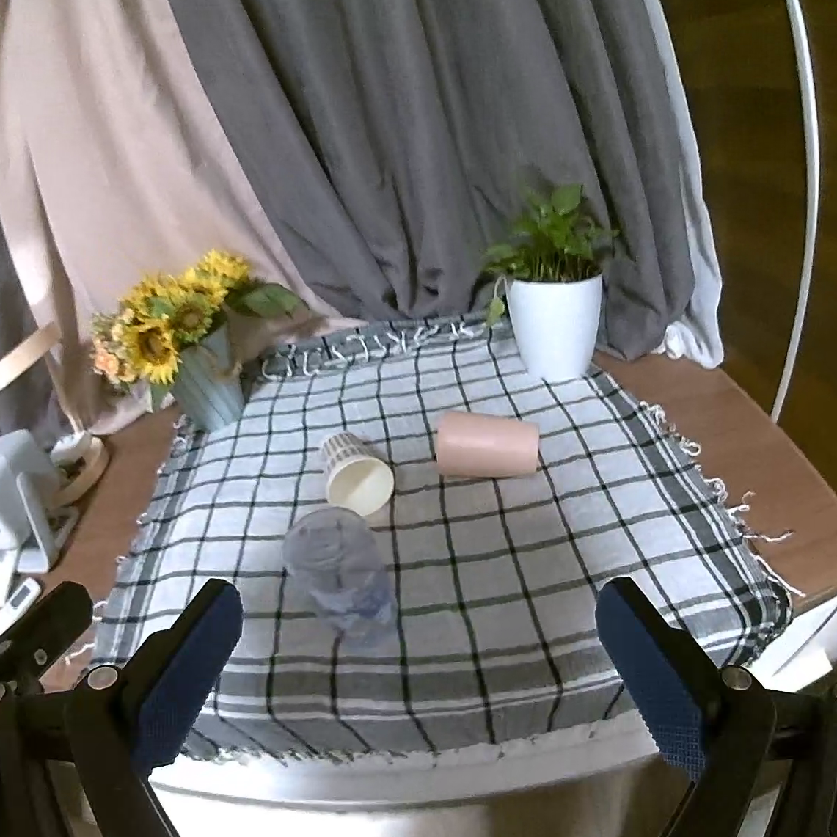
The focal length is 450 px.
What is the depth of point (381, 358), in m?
0.778
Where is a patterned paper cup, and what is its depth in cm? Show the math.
Location: (359, 474)
Endpoints: (325, 477), (391, 470)
Apparent span = √((391 − 325)² + (477 − 470)²) = 66 px
Physical span ≈ 7.0 cm
Depth = focal length × physical span ÷ apparent span = 450 × 7.0 ÷ 66 = 47.7 cm
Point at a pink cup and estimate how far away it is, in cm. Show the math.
Location: (487, 444)
Endpoints: (436, 444), (539, 444)
Apparent span = 539 − 436 = 103 px
Physical span ≈ 10.9 cm
Depth = focal length × physical span ÷ apparent span = 450 × 10.9 ÷ 103 = 47.6 cm
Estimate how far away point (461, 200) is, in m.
0.606
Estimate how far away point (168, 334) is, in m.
0.513
